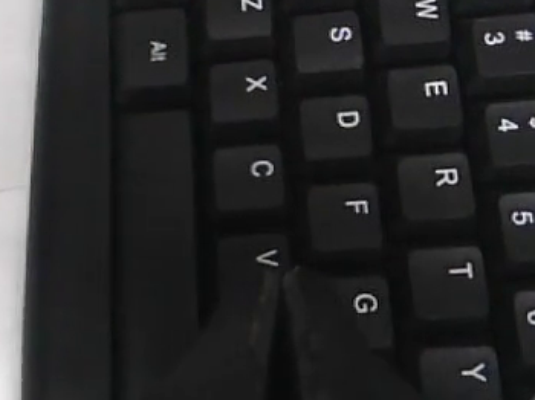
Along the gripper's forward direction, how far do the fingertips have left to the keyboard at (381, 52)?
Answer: 2.2 in or so.
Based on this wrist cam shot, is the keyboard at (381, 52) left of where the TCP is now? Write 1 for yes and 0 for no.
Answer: 0
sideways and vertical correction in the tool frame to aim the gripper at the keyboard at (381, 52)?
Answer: You'd move 0.9 in right and 1.5 in up.
